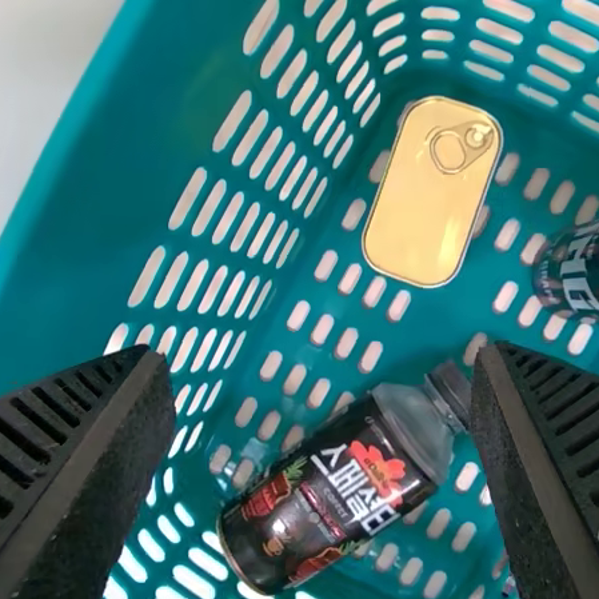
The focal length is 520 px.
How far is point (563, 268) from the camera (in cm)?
25.7
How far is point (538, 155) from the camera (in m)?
0.324
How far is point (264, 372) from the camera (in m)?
0.345
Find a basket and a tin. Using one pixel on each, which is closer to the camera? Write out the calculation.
Basket: at (188, 220), depth ≈ 20.6 cm
Tin: at (446, 150), depth ≈ 28.1 cm
Comparison: 20.6 < 28.1
Answer: basket
